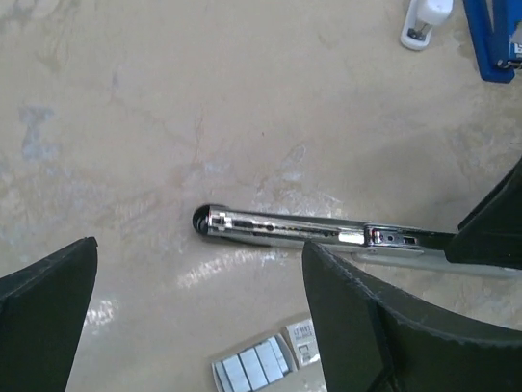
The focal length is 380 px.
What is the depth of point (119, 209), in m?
0.321
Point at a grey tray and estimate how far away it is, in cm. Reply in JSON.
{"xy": [252, 366], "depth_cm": 27.3}
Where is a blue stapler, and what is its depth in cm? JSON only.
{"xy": [493, 21], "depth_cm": 38.9}
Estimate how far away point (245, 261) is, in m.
0.313
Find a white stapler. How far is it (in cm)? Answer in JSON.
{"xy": [426, 2], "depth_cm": 36.4}
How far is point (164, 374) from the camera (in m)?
0.279
